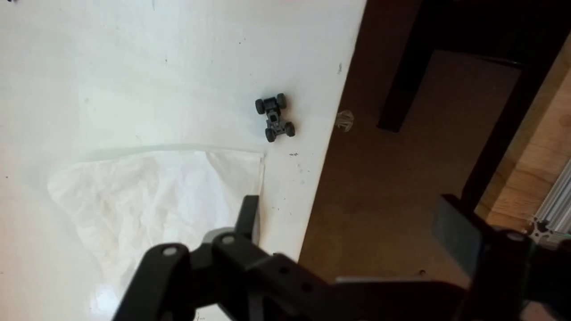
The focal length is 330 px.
(1) With point (x=330, y=295) as zero, what's the depth of point (x=72, y=24)? Roughly is fine.
Solution: 0.19 m
(2) What's the extra depth of point (x=486, y=129) beyond point (x=79, y=40)? Roughly is fine.
Solution: 0.78 m
(3) Under 0.12 m from the camera, point (x=268, y=268)?
Solution: Yes
(4) From where this photo was taken, how far away is the crumpled white cloth near (x=155, y=200)? Roughly is fine.
Solution: 0.32 m
(5) From where this photo was taken, how far away is point (x=250, y=81)? Roughly is fine.
Solution: 0.27 m
(6) Distance between the crumpled white cloth near (x=155, y=200) and point (x=486, y=129) please
Roughly is fine.
Solution: 1.06 m
